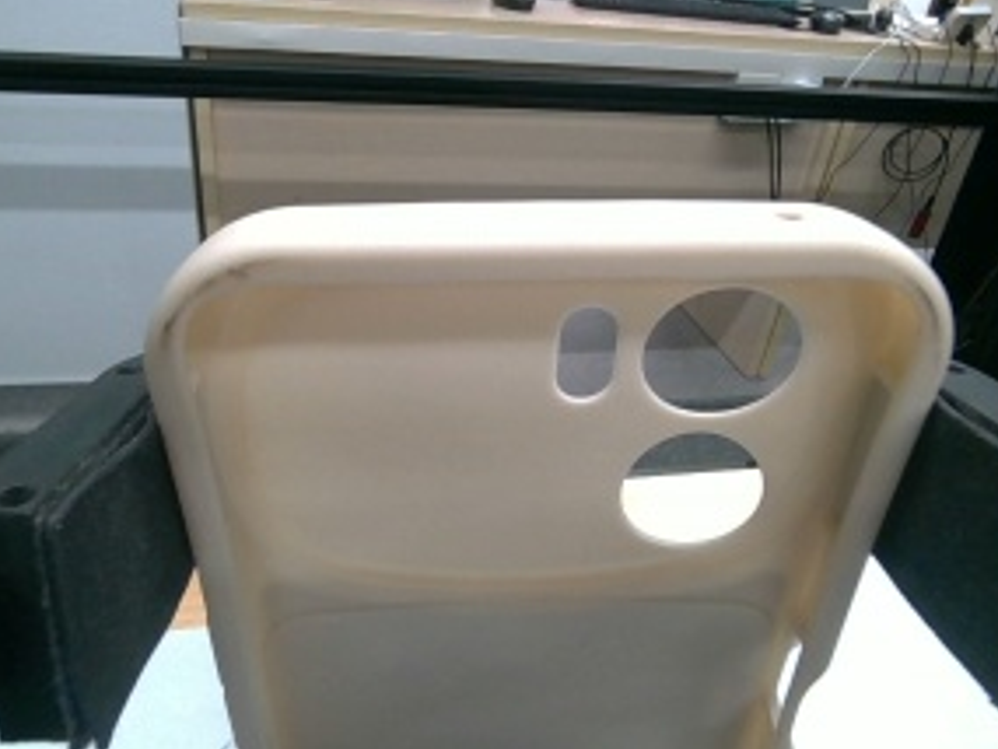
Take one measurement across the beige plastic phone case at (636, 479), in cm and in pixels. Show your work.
True span: about 7.5 cm
Edge pixels: (176, 479), (894, 479)
Apparent span = 894 - 176 = 718 px
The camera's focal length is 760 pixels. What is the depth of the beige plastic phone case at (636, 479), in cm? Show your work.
Distance from the camera = focal length * true span / apparent span = 760 * 7.5 / 718 = 7.9 cm
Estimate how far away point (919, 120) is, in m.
1.103
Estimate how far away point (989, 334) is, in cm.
133.7
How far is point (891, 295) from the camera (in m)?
0.073
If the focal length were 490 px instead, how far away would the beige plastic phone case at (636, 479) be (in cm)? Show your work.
Distance from the camera = focal length * true span / apparent span = 490 * 7.5 / 718 = 5.1 cm
